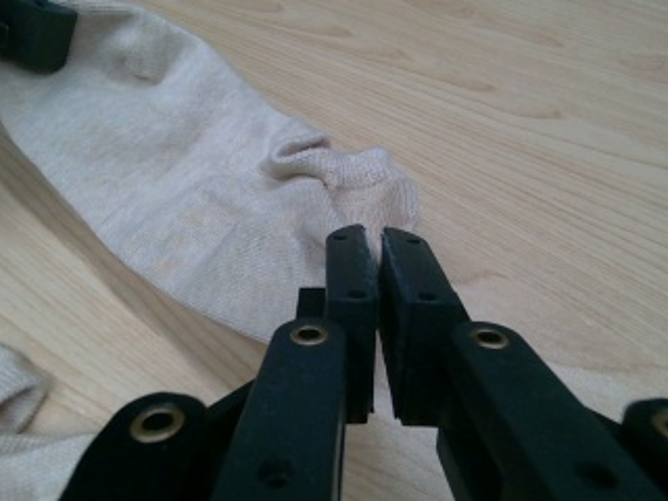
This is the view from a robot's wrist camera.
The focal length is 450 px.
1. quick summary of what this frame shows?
A black gripper is at a pale knit item on a light wood-grain surface, with more pale fabric at the lower left and another black part at the top left.
2. quick q: the point at column 481, row 253 farther from cam than the point at column 435, row 159?
no
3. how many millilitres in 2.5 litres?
2.5 litres is 2500 millilitres.
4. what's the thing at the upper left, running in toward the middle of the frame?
It's a light beige knit sock.
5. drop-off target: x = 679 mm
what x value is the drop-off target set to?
679 mm
6. Work out how far the point at column 504, row 224 is from the camera's viewpoint. A rough figure will do. Reply in plain English.
The camera is separated from the point at column 504, row 224 by 165 mm.
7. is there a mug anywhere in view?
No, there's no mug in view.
8. For my depth test, please say which of the point at column 345, row 46 and the cloth at column 176, row 199 is the farther object. Reply in plain English.
Between the point at column 345, row 46 and the cloth at column 176, row 199, the greater distance from the camera belongs to the point at column 345, row 46.
